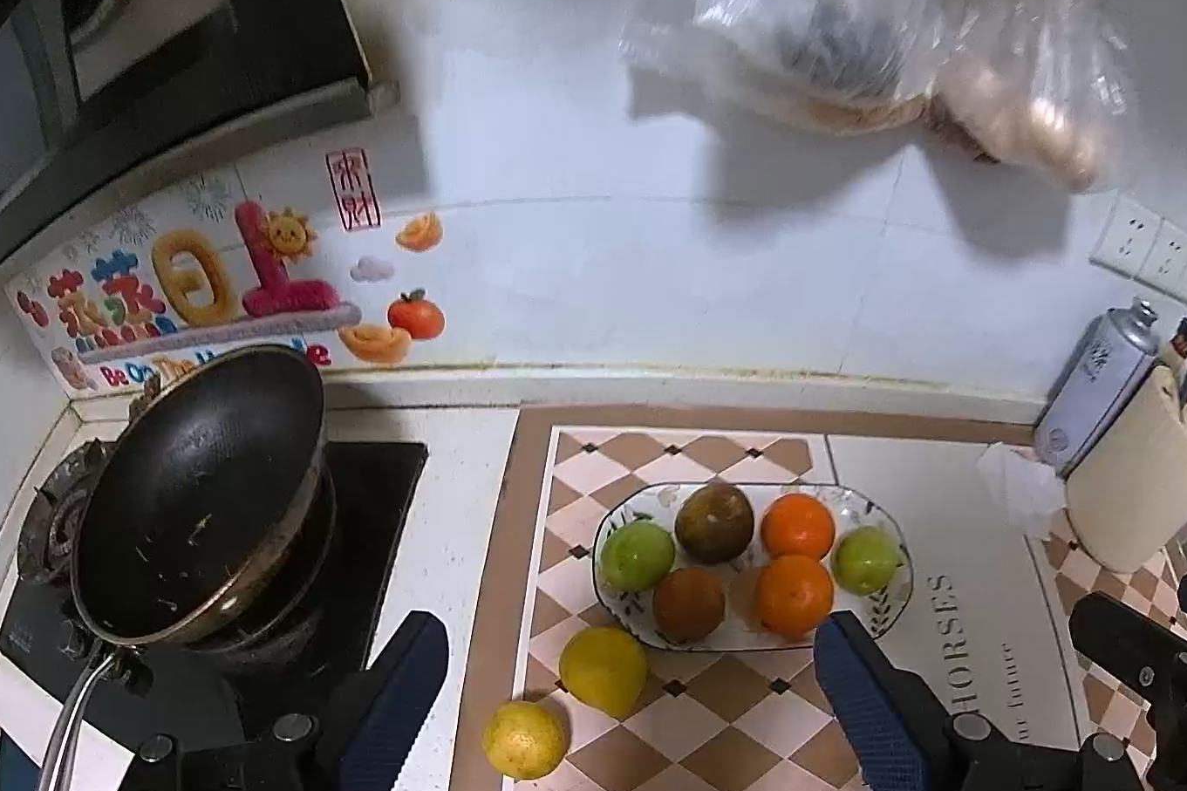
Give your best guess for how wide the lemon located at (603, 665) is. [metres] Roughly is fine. Roughly 0.06 m.
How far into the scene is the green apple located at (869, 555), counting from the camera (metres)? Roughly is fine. Roughly 0.39 m.
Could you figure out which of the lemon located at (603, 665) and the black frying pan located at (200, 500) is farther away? The black frying pan.
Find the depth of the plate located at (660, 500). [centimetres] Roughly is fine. Roughly 47 cm.
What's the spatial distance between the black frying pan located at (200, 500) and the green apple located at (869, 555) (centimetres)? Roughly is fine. Roughly 62 cm.
